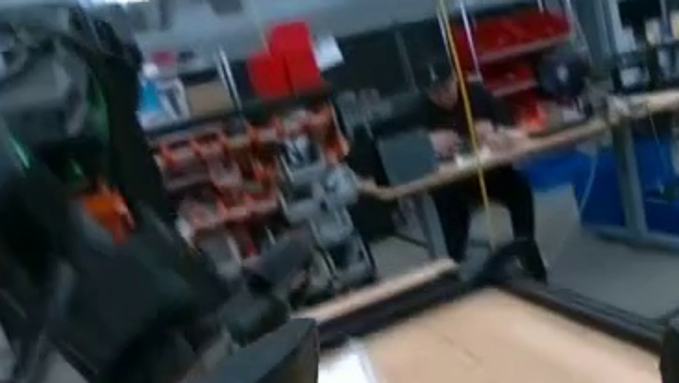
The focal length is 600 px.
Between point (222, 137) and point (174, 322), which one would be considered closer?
point (174, 322)

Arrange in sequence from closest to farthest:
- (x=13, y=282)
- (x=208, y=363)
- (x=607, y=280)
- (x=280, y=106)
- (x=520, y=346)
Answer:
1. (x=13, y=282)
2. (x=208, y=363)
3. (x=520, y=346)
4. (x=280, y=106)
5. (x=607, y=280)

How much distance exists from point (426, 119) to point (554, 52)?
118.65 inches

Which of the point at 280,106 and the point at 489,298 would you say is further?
the point at 280,106

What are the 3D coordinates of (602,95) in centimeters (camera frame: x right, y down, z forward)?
(136.5, -50.2, 298.3)

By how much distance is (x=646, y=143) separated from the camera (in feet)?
10.869

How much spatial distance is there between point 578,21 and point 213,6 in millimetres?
2991

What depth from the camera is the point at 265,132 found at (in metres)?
2.393

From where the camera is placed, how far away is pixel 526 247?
824 mm

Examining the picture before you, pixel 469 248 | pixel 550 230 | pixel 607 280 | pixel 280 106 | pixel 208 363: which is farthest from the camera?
pixel 550 230

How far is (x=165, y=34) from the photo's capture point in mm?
4895

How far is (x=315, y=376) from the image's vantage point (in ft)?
0.342

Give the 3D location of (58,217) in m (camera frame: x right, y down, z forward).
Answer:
(-0.120, 0.012, 0.278)

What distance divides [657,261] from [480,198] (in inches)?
38.51

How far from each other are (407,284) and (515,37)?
460.1 centimetres

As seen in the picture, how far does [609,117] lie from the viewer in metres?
2.703

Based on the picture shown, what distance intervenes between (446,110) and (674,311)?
129.8 centimetres

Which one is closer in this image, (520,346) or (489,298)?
(520,346)

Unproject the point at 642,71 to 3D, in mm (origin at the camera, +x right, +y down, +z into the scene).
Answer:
(2672, -1068, 5019)

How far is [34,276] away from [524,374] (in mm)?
436

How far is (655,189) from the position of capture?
3.310 metres

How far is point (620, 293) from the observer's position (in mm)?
2604

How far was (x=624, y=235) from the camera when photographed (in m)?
3.214
